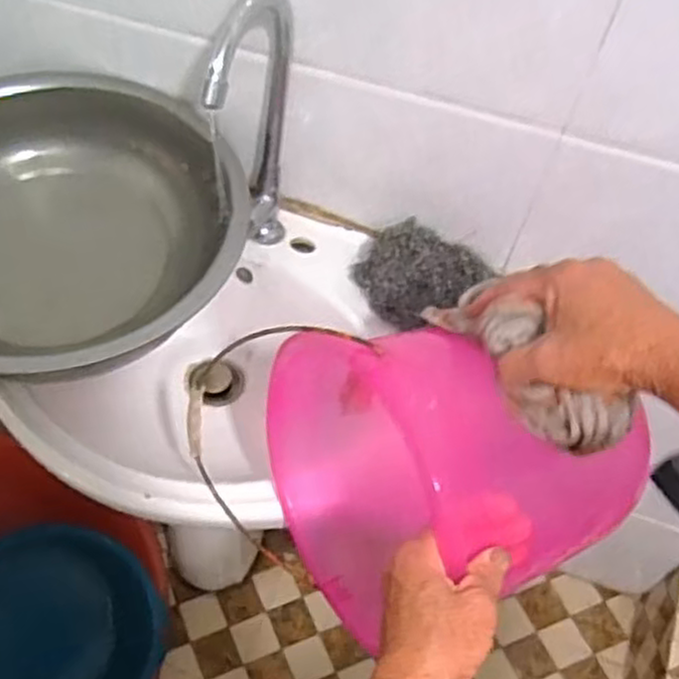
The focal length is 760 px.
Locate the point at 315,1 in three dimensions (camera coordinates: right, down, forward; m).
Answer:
(-0.024, -0.289, 0.683)

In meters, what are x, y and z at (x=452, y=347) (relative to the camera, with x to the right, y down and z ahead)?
(0.079, 0.008, 0.560)

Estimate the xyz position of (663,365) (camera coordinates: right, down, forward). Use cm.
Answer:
(16.5, 1.5, 41.1)

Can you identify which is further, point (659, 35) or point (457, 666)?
point (659, 35)

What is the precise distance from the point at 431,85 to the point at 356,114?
0.079 m

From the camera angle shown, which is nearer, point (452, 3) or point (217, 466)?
point (452, 3)

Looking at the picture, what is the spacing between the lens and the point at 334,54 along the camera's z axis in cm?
71.3

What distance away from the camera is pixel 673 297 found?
808 millimetres

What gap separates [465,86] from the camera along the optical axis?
0.702 meters

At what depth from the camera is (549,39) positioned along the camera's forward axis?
0.647 m

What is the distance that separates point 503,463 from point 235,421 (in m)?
0.381

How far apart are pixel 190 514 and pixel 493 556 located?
0.288 metres

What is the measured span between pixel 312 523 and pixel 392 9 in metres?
0.438

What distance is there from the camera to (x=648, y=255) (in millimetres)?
784

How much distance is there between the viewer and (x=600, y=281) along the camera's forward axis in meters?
0.449

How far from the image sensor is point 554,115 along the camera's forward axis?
0.699 metres

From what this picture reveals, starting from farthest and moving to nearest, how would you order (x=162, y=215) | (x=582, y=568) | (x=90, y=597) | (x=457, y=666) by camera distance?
(x=582, y=568)
(x=90, y=597)
(x=162, y=215)
(x=457, y=666)

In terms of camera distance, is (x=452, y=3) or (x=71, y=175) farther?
(x=71, y=175)

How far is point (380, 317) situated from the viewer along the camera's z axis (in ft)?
2.592

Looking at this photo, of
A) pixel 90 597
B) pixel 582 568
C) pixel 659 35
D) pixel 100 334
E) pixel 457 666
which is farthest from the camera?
pixel 582 568

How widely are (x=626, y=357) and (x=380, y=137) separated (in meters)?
0.416

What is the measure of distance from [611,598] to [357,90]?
3.290ft

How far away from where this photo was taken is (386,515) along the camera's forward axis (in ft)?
2.167
